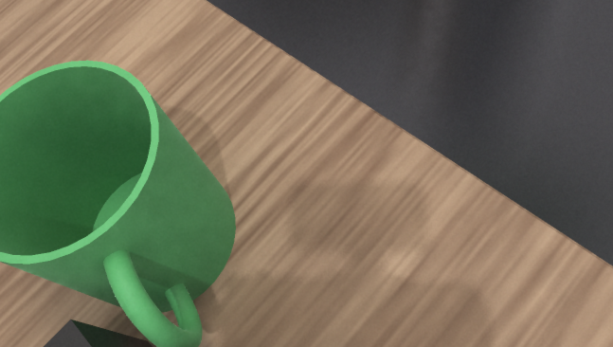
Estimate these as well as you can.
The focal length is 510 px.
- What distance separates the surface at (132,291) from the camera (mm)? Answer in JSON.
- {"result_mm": 179}
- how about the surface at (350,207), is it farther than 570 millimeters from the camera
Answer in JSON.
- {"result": false}
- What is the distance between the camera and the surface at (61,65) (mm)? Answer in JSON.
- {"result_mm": 211}
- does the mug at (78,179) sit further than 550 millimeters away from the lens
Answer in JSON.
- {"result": false}
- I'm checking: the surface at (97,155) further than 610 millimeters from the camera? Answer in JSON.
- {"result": false}
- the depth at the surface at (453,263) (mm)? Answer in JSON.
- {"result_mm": 251}
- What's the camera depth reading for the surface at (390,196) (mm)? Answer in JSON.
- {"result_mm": 270}
